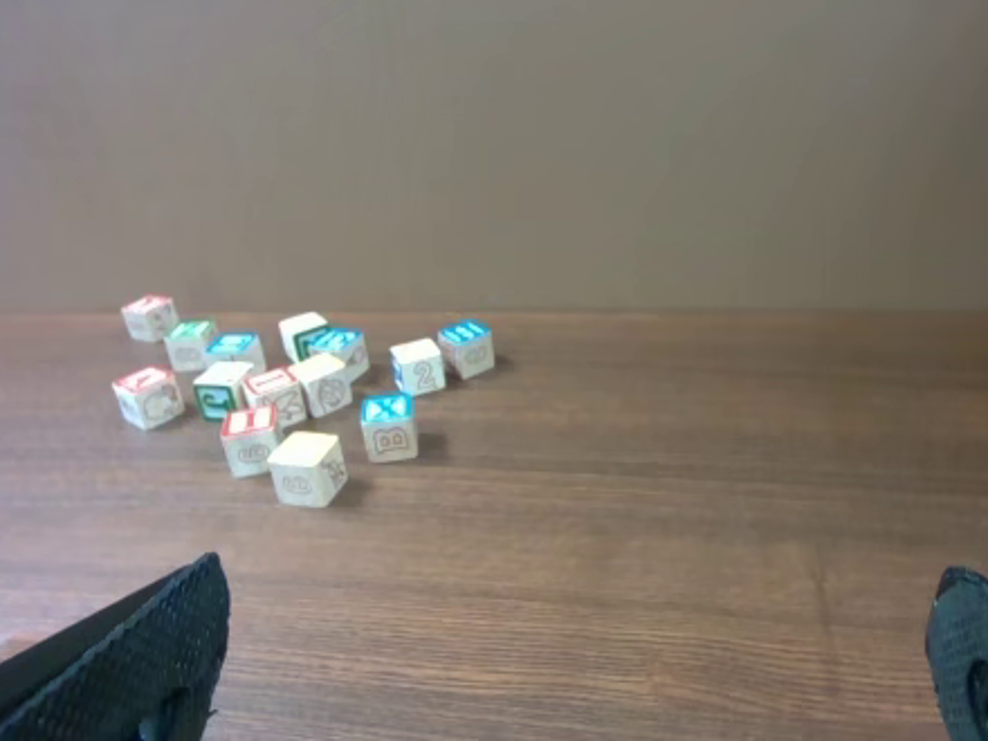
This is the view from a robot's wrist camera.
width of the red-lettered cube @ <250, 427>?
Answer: Around 3.3 centimeters
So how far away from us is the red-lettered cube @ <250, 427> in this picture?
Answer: Around 43.6 centimeters
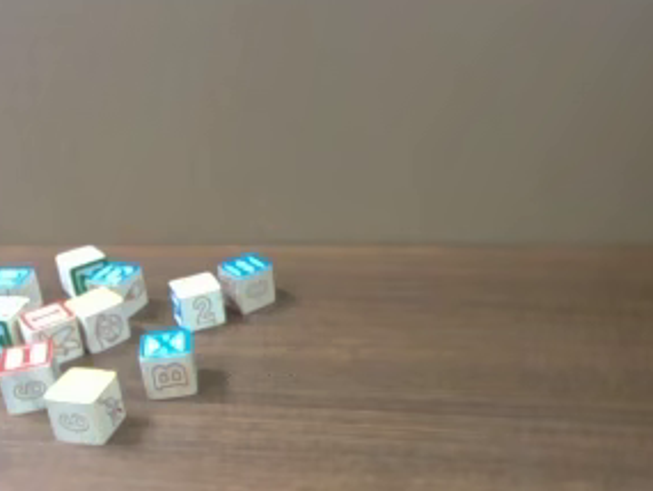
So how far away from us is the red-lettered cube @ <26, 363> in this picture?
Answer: Around 43.6 centimeters
